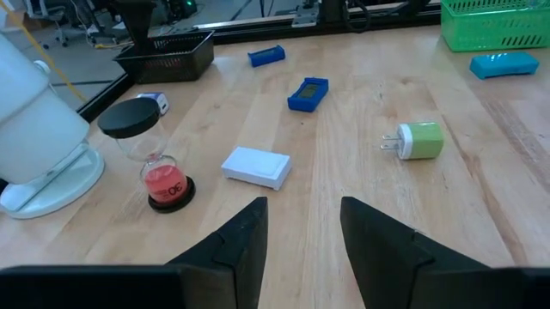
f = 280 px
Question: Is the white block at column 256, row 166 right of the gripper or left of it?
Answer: Measured against the claw, the white block at column 256, row 166 lies left.

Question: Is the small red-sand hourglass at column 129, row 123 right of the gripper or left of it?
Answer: Measured against the claw, the small red-sand hourglass at column 129, row 123 lies left.

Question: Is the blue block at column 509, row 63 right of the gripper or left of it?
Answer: Measured against the claw, the blue block at column 509, row 63 lies right.

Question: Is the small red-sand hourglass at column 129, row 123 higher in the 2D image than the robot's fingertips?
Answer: Yes.

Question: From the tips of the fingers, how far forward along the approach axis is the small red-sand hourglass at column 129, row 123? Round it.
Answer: The axial distance from the jaws to the small red-sand hourglass at column 129, row 123 is 0.10 m.

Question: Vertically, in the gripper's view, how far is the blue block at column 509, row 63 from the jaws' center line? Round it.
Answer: In the tool frame, the up-or-down offset from the tool line to the blue block at column 509, row 63 is 0.05 m up.

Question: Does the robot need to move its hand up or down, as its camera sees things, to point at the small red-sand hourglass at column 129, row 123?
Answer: Pointing the TCP at the small red-sand hourglass at column 129, row 123 means moving it in the image up.

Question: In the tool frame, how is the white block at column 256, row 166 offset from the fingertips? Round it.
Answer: Measured from the fingertips in the gripper frame, the white block at column 256, row 166 lies 0.03 m left, 0.04 m down and 0.15 m forward.

